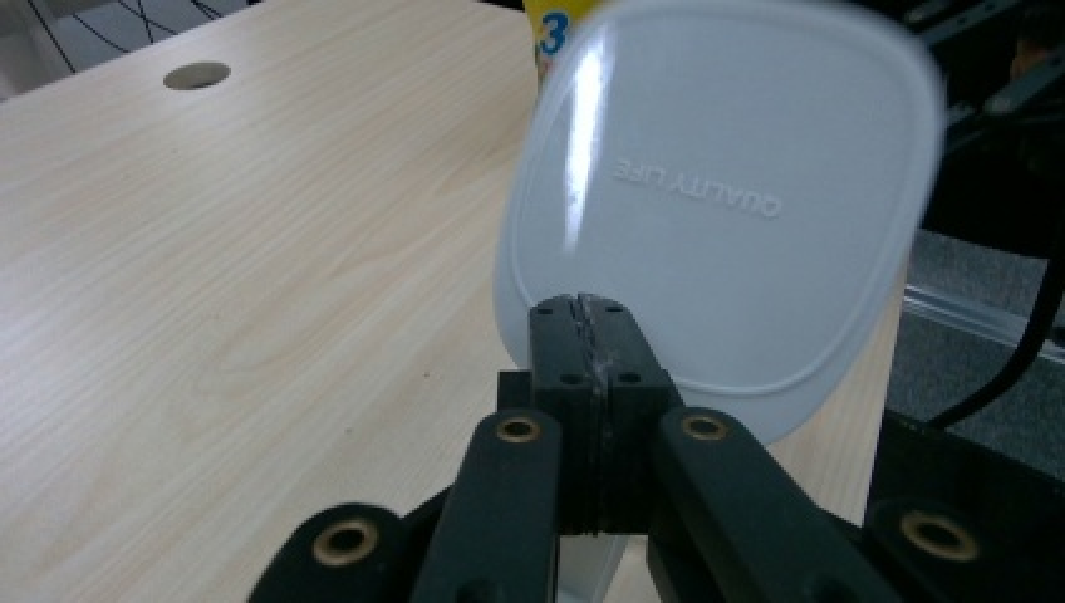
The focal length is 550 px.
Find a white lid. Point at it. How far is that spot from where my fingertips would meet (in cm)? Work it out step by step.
Where the fingertips would meet: pixel (579, 337), depth ≈ 11.4 cm
White lid: pixel (729, 159), depth ≈ 12.2 cm
Forward = object depth − fingertip depth = 12.2 − 11.4 = 0.8 cm
Right of the fingertips ≈ 3.5 cm
Down from the fingertips ≈ -3.9 cm
Distance = √(forward² + right² + down²) = √(0.8² + 3.5² + (-3.9)²) = 5.3 cm
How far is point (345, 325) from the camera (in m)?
0.262
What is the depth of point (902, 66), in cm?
10.4
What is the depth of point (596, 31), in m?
0.141
